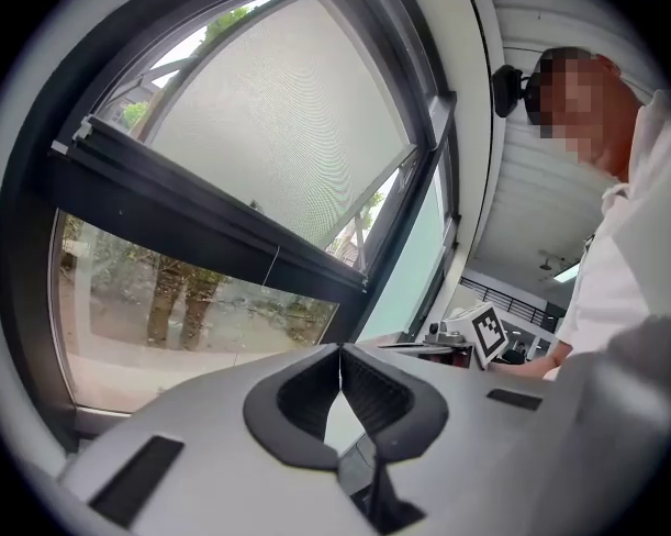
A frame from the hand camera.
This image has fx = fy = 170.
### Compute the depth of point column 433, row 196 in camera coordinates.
About 1.10 meters from the camera.

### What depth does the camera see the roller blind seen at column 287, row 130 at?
Around 0.44 meters.

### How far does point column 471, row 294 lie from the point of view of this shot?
Point column 471, row 294 sits about 2.34 meters away.

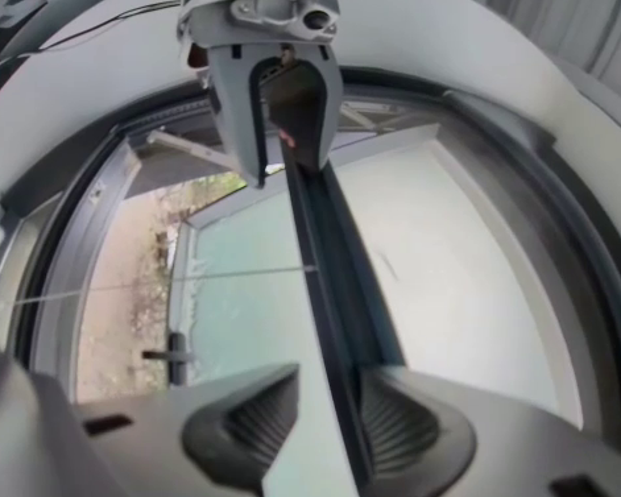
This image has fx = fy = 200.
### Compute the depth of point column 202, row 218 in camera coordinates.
About 0.57 meters from the camera.

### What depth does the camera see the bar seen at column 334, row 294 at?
Around 0.11 meters.

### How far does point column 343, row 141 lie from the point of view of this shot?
Point column 343, row 141 sits about 0.50 meters away.

